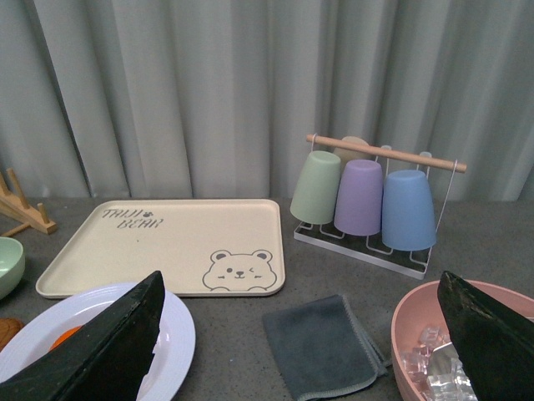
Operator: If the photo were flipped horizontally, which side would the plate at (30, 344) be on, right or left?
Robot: right
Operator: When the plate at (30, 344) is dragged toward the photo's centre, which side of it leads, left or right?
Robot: right
